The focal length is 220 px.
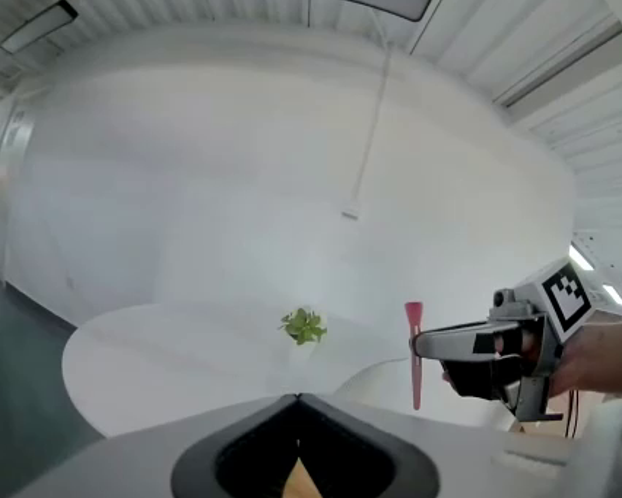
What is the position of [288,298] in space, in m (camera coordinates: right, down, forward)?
(-0.124, 0.271, 1.179)

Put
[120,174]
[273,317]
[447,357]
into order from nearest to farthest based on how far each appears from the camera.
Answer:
[447,357] → [273,317] → [120,174]

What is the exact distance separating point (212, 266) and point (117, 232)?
725 mm

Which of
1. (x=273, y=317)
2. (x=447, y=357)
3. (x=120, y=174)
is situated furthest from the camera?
(x=120, y=174)

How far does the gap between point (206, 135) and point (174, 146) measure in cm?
21.7

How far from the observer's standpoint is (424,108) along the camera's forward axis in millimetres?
1307

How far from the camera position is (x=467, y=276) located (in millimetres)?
1256

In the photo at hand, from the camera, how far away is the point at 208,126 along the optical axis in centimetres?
121.9

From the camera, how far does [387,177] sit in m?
1.26

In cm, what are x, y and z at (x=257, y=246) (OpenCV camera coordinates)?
(-29.1, -2.0, 119.0)

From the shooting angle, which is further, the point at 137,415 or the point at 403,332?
the point at 403,332

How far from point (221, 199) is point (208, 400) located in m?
1.12

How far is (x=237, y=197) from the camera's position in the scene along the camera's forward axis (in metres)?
1.20

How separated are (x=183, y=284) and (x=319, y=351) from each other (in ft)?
3.09

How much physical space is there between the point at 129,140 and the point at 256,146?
91.4cm

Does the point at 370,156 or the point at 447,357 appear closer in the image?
the point at 447,357

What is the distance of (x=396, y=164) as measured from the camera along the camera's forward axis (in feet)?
4.16

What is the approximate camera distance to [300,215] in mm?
1214

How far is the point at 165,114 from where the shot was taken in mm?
1210

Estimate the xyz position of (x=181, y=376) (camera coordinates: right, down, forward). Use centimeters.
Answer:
(-22.8, 21.6, 30.7)

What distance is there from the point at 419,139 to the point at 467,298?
1.06m

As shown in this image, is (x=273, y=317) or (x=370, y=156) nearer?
(x=273, y=317)

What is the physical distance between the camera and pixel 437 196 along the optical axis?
1271 mm
